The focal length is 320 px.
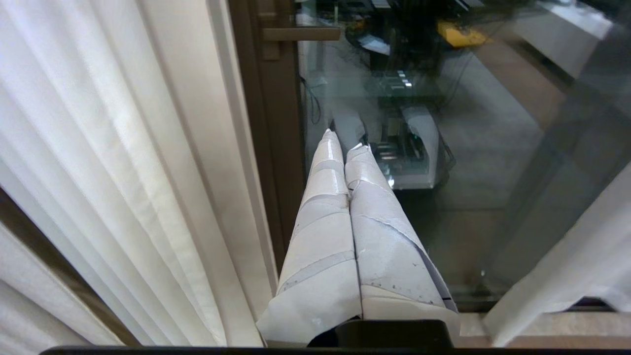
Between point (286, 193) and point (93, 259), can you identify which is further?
point (286, 193)

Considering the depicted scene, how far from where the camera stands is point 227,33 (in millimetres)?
465

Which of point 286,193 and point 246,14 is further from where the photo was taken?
point 286,193

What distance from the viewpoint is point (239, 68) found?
51.2 centimetres

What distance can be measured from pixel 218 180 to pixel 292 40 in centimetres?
27.1

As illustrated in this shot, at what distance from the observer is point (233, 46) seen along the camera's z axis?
482 millimetres

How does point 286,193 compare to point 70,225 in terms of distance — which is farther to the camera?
point 286,193

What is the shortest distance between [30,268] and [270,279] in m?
0.496

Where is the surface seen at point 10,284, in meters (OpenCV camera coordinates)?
(-0.544, 0.176, 0.558)

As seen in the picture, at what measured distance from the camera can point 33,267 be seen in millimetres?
519

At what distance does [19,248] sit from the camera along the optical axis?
483 mm

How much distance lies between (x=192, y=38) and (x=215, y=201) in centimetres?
30.4

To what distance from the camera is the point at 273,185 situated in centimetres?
71.0

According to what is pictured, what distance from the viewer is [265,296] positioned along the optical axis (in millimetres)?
882

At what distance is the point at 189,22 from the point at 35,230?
38.3cm

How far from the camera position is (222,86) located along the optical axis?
45.4 centimetres

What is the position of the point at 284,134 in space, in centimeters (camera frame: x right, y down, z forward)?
(-6.5, -9.8, 62.5)

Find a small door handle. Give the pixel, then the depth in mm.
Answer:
[301,33], 492 mm
